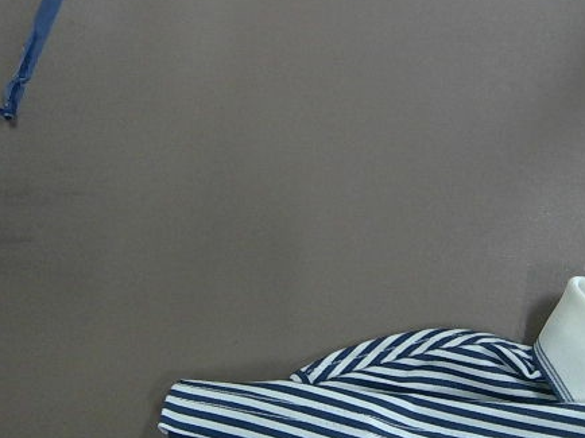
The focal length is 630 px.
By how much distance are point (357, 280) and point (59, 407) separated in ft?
0.459

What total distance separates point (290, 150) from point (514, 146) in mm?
121

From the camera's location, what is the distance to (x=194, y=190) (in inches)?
12.18

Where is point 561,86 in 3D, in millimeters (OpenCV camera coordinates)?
(154, -76, 346)

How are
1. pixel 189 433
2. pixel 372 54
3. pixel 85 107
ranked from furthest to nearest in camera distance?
pixel 372 54 > pixel 85 107 > pixel 189 433

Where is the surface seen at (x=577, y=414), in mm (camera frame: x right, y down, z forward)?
(129, 89, 277)

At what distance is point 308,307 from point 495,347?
0.089 m

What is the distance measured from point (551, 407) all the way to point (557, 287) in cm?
6.0

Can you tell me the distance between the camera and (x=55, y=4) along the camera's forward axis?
337mm

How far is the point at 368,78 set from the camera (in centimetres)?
33.7

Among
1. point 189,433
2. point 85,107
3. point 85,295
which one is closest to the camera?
point 189,433

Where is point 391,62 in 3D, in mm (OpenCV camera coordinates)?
(55, -87, 342)

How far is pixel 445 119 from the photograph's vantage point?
0.333 meters

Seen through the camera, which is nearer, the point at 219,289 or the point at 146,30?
the point at 219,289

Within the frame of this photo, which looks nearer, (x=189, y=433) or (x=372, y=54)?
(x=189, y=433)

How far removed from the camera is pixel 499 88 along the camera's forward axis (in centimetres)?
34.2

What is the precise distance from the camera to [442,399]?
0.922ft

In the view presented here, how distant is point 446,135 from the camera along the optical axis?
12.98 inches

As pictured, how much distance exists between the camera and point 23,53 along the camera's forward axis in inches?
12.86

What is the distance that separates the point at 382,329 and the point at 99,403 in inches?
5.02

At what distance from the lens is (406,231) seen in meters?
0.310

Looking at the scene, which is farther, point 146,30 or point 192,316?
point 146,30

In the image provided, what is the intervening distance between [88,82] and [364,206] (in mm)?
153
